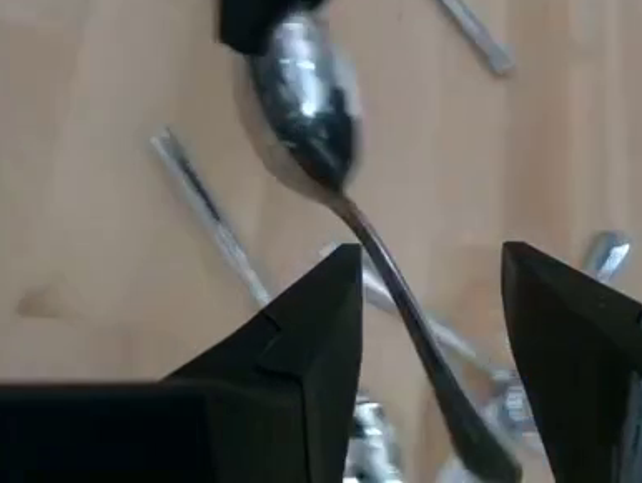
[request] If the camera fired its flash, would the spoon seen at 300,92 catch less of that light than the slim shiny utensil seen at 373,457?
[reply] No
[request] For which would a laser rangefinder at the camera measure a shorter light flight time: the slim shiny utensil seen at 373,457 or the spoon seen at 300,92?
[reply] The spoon
